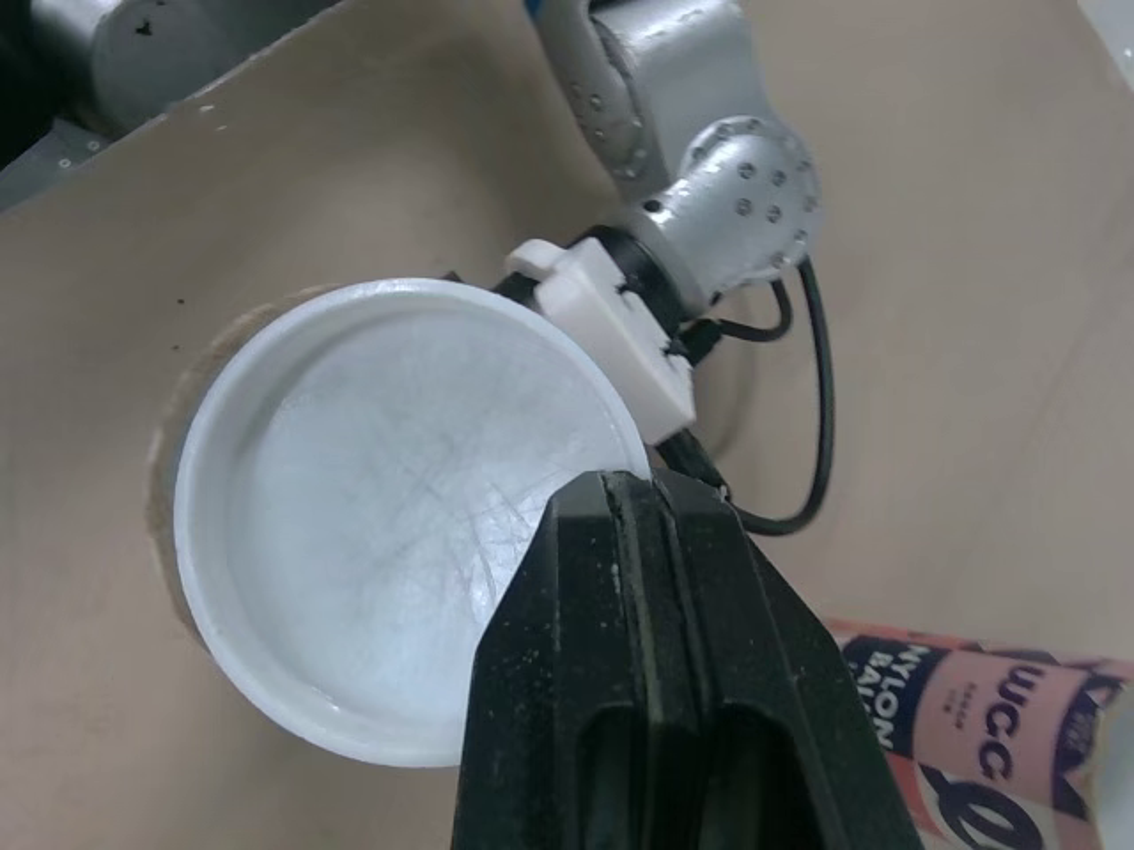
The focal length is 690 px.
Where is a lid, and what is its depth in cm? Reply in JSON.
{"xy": [372, 516], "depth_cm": 10.6}
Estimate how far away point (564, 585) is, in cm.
6.6
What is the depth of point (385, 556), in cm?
10.6
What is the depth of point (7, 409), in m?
0.21
